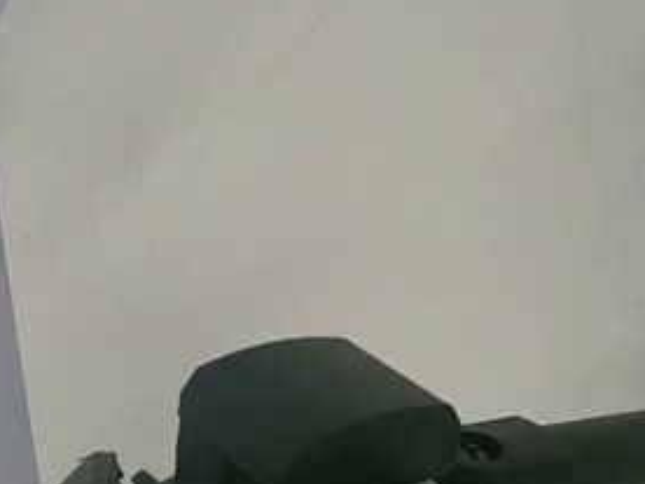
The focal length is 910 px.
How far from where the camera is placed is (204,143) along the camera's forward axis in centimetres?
52.7

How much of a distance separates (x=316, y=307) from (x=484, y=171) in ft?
0.39

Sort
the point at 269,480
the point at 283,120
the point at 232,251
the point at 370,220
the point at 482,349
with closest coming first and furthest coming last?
1. the point at 269,480
2. the point at 482,349
3. the point at 370,220
4. the point at 283,120
5. the point at 232,251

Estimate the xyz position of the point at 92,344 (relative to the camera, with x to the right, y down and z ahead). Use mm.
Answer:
(-169, 75, 657)

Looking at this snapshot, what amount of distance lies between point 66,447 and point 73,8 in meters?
0.34

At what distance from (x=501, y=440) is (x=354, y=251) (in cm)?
25.9

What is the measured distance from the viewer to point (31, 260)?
2.504 ft

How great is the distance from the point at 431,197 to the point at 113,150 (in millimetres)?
315

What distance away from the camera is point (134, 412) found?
1.972 feet

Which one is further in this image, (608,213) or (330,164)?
(330,164)

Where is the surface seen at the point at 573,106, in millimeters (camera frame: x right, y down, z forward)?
(85, -45, 325)

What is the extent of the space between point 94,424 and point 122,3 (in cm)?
29.5

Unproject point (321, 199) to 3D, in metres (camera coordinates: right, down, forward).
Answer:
(-0.001, -0.019, 0.438)

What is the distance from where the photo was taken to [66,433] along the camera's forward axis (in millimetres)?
702

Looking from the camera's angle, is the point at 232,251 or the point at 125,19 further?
the point at 125,19

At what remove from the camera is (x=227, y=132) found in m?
0.51

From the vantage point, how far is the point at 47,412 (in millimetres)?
736

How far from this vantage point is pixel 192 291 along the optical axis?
0.54 m

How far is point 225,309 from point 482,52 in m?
0.21

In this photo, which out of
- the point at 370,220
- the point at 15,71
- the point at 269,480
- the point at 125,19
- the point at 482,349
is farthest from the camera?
the point at 15,71

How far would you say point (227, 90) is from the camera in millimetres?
506

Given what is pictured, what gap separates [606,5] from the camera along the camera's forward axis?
1.039 feet

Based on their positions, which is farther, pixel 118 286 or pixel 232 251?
pixel 118 286
